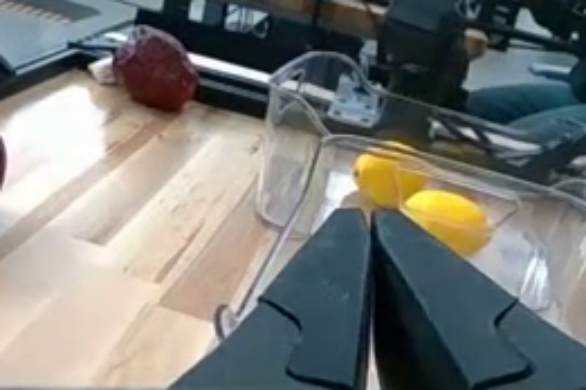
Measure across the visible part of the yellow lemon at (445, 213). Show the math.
Physical size ≈ 6.3 cm
Edge pixels: (416, 193), (486, 242)
Size in pixels = √((486 - 416)² + (242 - 193)²) = 85 px
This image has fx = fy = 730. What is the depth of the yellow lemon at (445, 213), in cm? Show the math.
Depth = focal length × physical size / size in pixels = 730 × 6.3 / 85 = 54.1 cm
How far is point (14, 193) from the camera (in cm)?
50.1
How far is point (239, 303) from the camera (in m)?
0.439
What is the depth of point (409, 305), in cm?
7.9
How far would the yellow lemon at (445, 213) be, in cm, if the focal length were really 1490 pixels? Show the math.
Depth = focal length × physical size / size in pixels = 1490 × 6.3 / 85 = 110.4 cm
